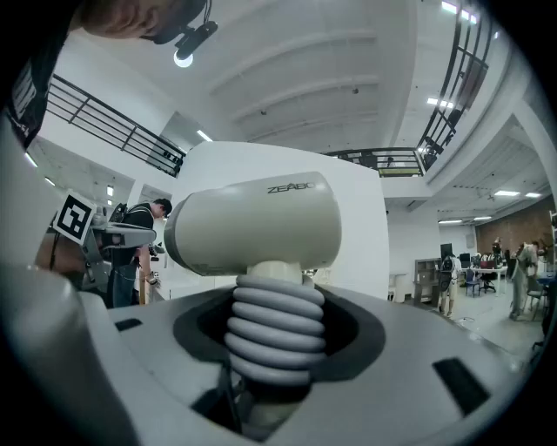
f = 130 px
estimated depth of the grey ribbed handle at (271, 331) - 0.060 m.
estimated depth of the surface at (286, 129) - 4.492 m.
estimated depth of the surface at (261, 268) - 0.083 m.
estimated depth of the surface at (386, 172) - 2.272 m.
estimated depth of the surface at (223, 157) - 2.050 m.
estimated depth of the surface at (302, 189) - 0.087 m.
